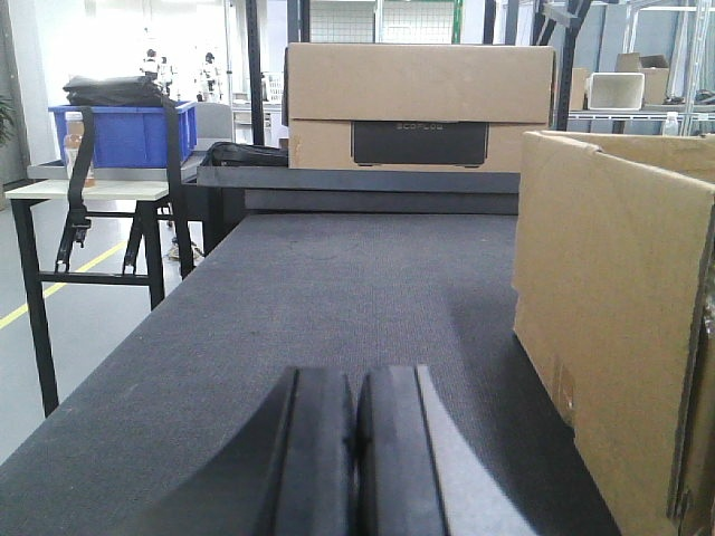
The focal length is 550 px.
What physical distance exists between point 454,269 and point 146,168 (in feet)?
3.60

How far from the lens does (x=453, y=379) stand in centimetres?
45.6

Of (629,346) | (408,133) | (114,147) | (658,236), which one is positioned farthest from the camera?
(114,147)

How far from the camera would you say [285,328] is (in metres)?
0.55

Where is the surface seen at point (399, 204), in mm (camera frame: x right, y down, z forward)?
(102, -73, 1010)

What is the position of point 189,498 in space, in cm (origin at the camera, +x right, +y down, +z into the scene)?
(-1.9, 3.2, 7.0)

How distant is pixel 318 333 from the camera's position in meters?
0.54

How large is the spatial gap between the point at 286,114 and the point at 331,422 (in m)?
0.99

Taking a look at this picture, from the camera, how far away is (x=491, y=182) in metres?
0.98

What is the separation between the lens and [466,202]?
3.296 ft

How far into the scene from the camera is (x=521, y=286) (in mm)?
501

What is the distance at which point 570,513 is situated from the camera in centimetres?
31.5

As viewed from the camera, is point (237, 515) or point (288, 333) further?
point (288, 333)

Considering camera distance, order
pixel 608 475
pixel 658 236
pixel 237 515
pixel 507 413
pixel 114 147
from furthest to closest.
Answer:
pixel 114 147
pixel 507 413
pixel 608 475
pixel 658 236
pixel 237 515

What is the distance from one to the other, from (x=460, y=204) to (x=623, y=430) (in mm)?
745

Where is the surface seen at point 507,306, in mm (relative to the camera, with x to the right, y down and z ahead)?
(179, 68, 600)

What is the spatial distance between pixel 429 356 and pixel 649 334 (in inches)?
9.97

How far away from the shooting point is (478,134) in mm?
987

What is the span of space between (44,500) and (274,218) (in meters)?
0.70

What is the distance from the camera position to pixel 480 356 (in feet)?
1.61

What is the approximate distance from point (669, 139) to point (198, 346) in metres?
0.46

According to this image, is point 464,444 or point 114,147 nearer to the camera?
point 464,444

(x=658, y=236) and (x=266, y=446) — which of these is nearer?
(x=266, y=446)
